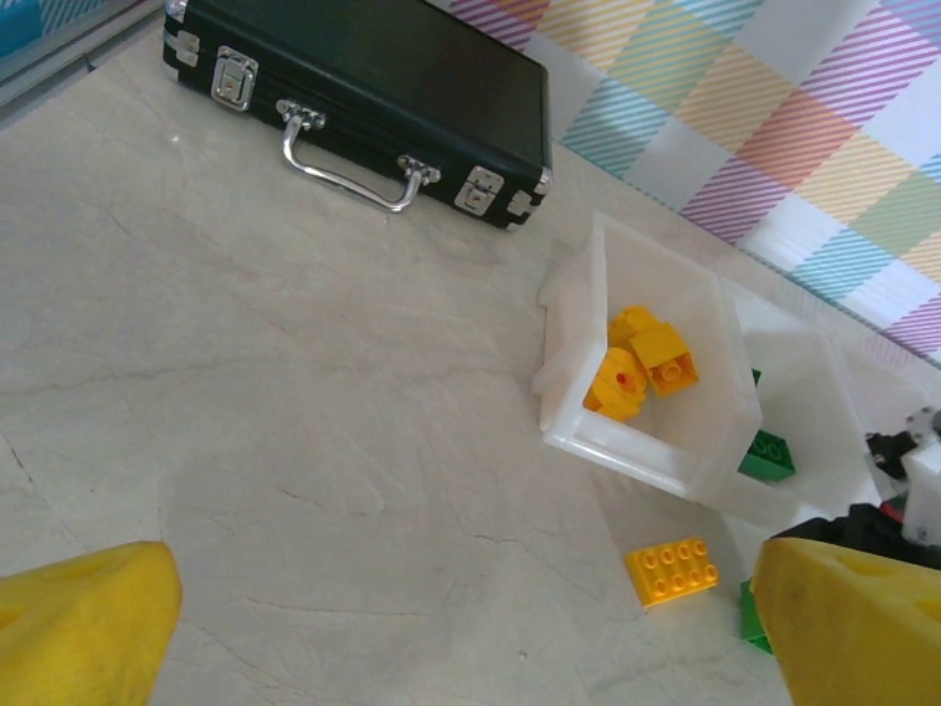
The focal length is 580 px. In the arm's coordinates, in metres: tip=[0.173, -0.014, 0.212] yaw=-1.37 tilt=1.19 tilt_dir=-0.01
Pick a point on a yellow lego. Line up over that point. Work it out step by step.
Yellow lego: pixel (674, 569)
Spot straight below the gripper: below the image
Error right in the image ≈ 0.243 m
Error up in the image ≈ 0.092 m
Image right, in the arm's axes = (cos(yaw), sin(yaw)) = (cos(-1.37), sin(-1.37)) = (0.199, -0.980)
Image up, in the arm's axes = (-sin(yaw), cos(yaw)) = (0.980, 0.199)
Move = error right · image right + error up · image up = 0.243 · (0.199, -0.980) + 0.092 · (0.980, 0.199) = (0.139, -0.220) m
New position = tip + move = (0.173, -0.014) + (0.139, -0.220) = (0.312, -0.234) m
Distance to move = √(0.139² + (-0.220)²) = 0.260 m
Lined up before the move (within 0.02 m)? 0.260 ≥ 0.02, so no
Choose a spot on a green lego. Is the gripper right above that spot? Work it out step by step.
Green lego: pixel (769, 462)
Spot straight below the gripper: below the image
Error right in the image ≈ 0.349 m
Error up in the image ≈ 0.183 m
Image right, in the arm's axes = (cos(yaw), sin(yaw)) = (cos(-1.37), sin(-1.37)) = (0.199, -0.980)
Image up, in the arm's axes = (-sin(yaw), cos(yaw)) = (0.980, 0.199)
Move = error right · image right + error up · image up = 0.349 · (0.199, -0.980) + 0.183 · (0.980, 0.199) = (0.249, -0.306) m
New position = tip + move = (0.173, -0.014) + (0.249, -0.306) = (0.422, -0.320) m
Distance to move = √(0.249² + (-0.306)²) = 0.395 m
Lined up (within 0.02 m)? 0.395 ≥ 0.02, so no
